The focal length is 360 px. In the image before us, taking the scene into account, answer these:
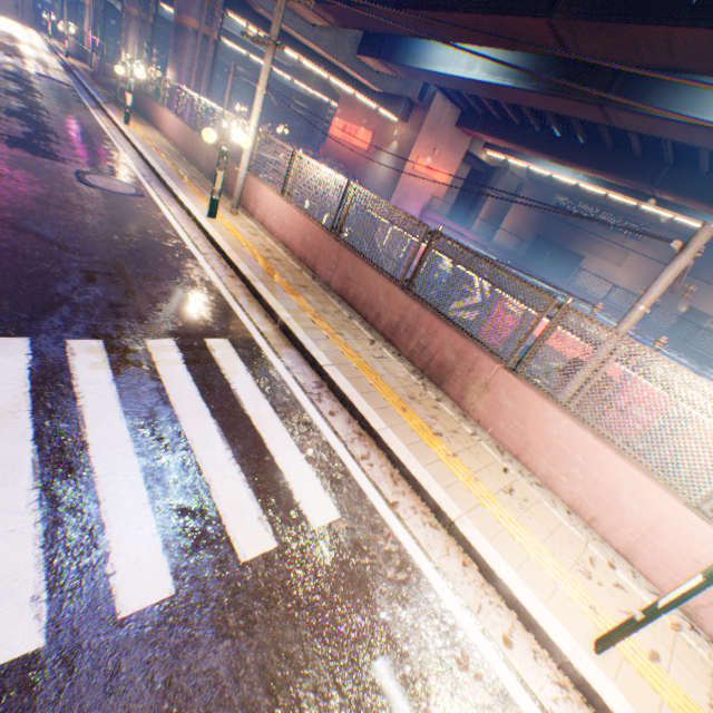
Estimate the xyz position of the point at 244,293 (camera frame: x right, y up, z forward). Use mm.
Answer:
(-2154, 1211, 6859)

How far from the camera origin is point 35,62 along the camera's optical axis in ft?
70.7

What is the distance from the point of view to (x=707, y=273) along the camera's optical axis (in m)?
34.8

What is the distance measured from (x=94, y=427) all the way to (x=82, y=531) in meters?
1.06

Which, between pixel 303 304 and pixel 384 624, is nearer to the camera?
pixel 384 624

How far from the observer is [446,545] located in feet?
12.4

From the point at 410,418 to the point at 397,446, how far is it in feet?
2.38

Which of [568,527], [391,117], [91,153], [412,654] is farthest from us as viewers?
[391,117]

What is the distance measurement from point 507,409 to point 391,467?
2.13 m

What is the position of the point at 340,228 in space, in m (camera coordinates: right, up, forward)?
(-0.37, 2.91, 8.13)

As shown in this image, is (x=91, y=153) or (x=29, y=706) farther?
(x=91, y=153)

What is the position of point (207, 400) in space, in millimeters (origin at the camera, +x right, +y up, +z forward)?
(-1749, -517, 4191)

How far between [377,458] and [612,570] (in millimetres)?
3021

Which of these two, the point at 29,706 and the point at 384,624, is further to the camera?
the point at 384,624

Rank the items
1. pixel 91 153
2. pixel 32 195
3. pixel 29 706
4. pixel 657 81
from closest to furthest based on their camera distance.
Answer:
pixel 29 706 → pixel 32 195 → pixel 91 153 → pixel 657 81

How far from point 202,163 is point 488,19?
10.8 m

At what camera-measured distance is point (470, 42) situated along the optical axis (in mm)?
13531

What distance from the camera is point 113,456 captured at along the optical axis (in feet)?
10.4

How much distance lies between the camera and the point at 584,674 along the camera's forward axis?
9.83ft

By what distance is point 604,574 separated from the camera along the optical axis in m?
4.09

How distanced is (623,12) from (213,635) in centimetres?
1423

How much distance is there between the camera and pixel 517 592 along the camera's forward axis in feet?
11.2

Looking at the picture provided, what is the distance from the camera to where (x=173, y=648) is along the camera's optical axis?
2283 mm
